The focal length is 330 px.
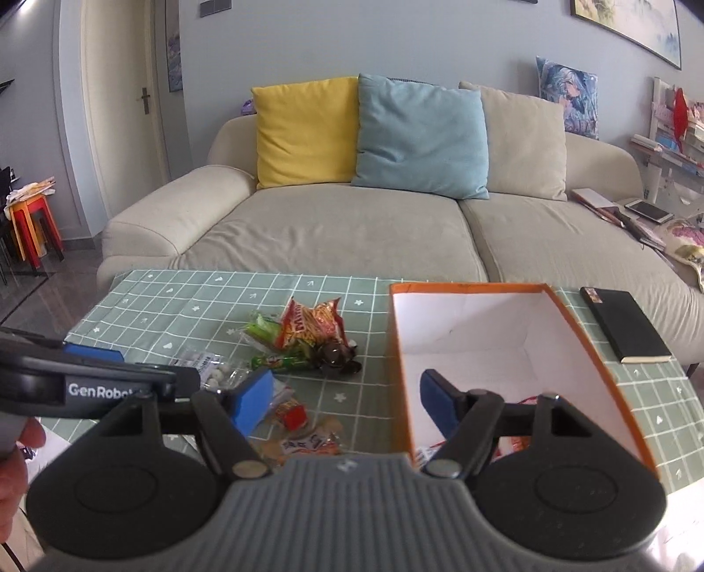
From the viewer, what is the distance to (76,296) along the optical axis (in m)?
1.425

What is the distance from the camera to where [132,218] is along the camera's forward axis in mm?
781

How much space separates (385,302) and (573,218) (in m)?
0.742

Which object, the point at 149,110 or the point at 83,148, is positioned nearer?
the point at 83,148

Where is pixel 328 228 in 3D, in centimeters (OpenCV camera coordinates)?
(-4.6, -16.5, 78.7)

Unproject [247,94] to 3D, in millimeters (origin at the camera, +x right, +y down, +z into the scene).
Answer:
(-463, -933, 1267)

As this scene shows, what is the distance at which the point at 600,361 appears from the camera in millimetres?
261

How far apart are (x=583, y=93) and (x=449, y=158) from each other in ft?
2.746

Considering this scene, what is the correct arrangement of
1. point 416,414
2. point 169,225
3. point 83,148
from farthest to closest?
point 83,148
point 169,225
point 416,414

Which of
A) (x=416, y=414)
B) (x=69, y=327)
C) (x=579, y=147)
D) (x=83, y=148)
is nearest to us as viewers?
(x=416, y=414)

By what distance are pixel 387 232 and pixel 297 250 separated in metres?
0.217

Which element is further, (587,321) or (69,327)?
(69,327)

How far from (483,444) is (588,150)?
1527 mm

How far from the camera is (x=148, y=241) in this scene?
76.3cm

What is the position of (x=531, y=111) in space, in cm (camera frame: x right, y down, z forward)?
(67.6, -68.2, 93.3)

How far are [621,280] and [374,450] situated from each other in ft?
2.387

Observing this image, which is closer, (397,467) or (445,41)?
(397,467)

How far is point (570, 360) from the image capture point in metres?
0.317

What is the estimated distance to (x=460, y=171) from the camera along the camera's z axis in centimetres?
94.5

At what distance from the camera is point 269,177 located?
112.3 centimetres

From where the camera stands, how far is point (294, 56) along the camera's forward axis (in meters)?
1.153

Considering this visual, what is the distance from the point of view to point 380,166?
1.002 m

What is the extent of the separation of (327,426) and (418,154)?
35.17 inches
